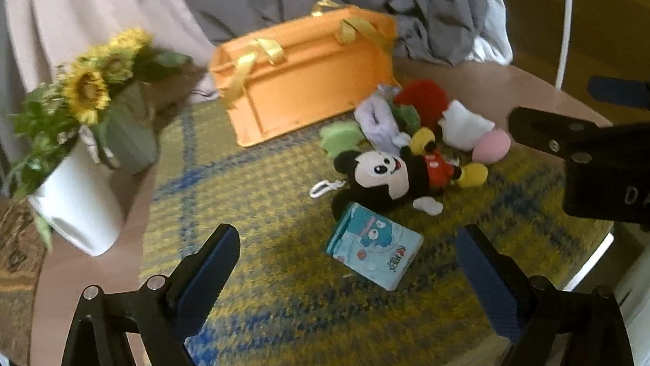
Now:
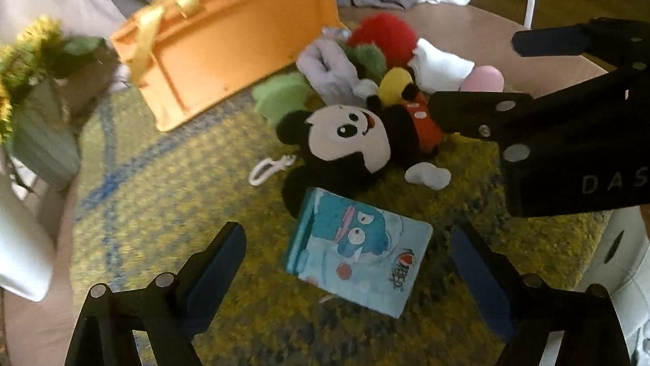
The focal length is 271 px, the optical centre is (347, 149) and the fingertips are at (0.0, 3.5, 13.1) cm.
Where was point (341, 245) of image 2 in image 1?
[363, 238]
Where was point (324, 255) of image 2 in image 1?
[352, 243]
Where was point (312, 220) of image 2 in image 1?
[348, 221]
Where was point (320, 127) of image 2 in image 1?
[363, 164]
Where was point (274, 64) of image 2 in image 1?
[337, 108]
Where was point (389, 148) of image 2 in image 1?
[408, 184]
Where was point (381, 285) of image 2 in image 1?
[382, 267]
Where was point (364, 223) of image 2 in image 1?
[379, 227]
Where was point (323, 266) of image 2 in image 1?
[349, 250]
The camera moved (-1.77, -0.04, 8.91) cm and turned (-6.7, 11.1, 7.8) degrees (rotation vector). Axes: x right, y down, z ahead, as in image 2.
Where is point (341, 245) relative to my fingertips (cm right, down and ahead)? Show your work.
In image 1: (363, 238)
Lens distortion: small
Corrected for the turn = (363, 238) rotated by (6.7, -11.1, -7.8) degrees = (320, 205)
Parallax in y = 205 - 245 = -40 px
Pixels from centre = 205 - 149 = 56 px
Depth = (focal length * move down - pixels from centre * move ahead) / parallax = (271 * (-0.04) - 56 * 8.91) / (-40) = (-10.84 - 498.96) / (-40) = -509.8 / (-40) = 12.7 cm
Right of the camera: about -0.3 cm
Down from the camera: about 4.7 cm
Offset = (right, down, depth) - fingertips = (-0.3, 4.7, 12.7) - (0.0, 3.5, 13.1) = (-0.3, 1.2, -0.4) cm
Between the fingers? maybe
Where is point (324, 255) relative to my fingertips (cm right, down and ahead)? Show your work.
In image 1: (352, 243)
Lens distortion: small
Corrected for the turn = (352, 243) rotated by (6.7, -11.1, -7.8) degrees = (310, 212)
Parallax in y = 212 - 255 = -43 px
Pixels from centre = 212 - 149 = 63 px
Depth = (focal length * move down - pixels from centre * move ahead) / parallax = (271 * (-0.04) - 63 * 8.91) / (-43) = (-10.84 - 561.33) / (-43) = -572.17 / (-43) = 13.3 cm
Right of the camera: about -1.2 cm
Down from the camera: about 5.5 cm
Offset = (right, down, depth) - fingertips = (-1.2, 5.5, 13.3) - (0.0, 3.5, 13.1) = (-1.2, 2.0, 0.2) cm
Between the fingers? no
